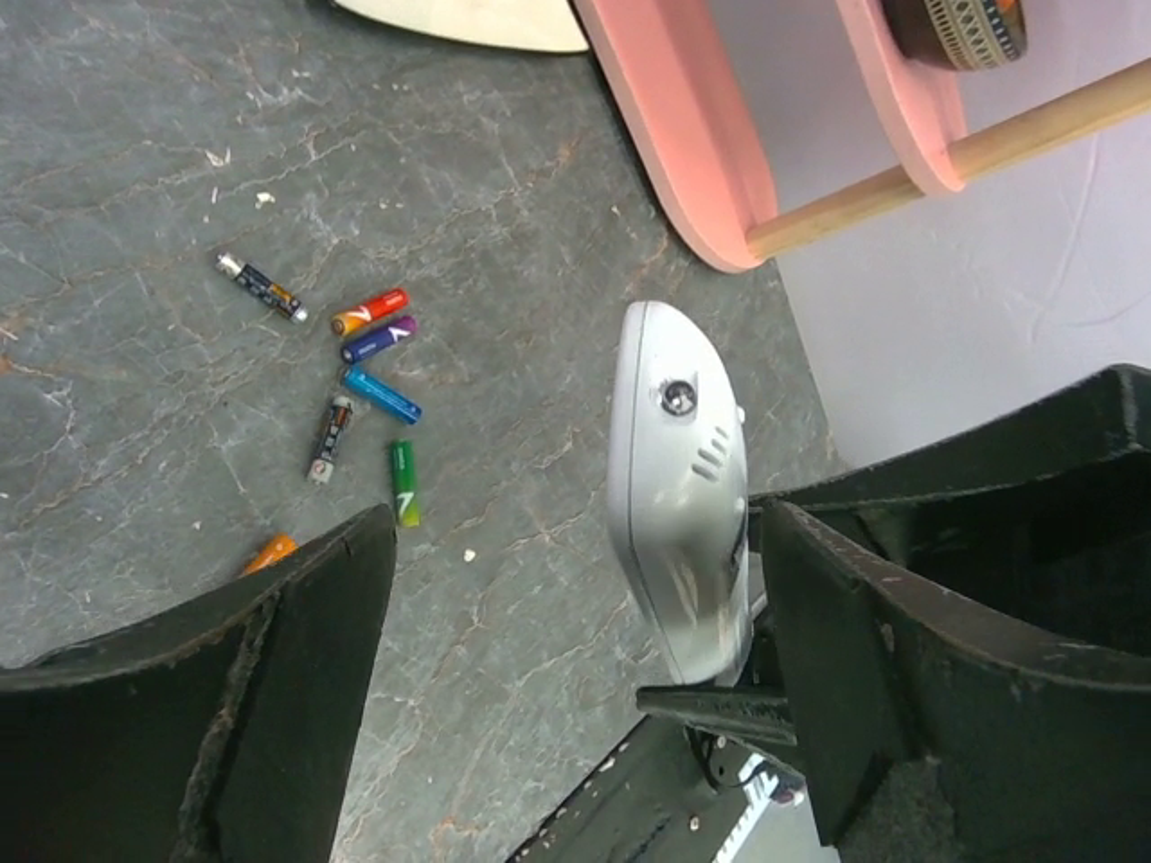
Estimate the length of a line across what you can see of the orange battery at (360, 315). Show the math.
Real size ≈ 4.2 cm
Edge pixels: (333, 328), (406, 295)
Apparent size = √((406 - 333)² + (328 - 295)²) = 80 px
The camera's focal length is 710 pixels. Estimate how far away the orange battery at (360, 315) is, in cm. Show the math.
Distance = focal length · real size / apparent size = 710 · 4.2 / 80 = 37.3 cm
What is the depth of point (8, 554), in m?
0.24
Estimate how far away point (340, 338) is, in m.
0.35
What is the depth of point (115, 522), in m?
0.27
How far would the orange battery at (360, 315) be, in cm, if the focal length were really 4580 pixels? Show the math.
Distance = focal length · real size / apparent size = 4580 · 4.2 / 80 = 240.4 cm
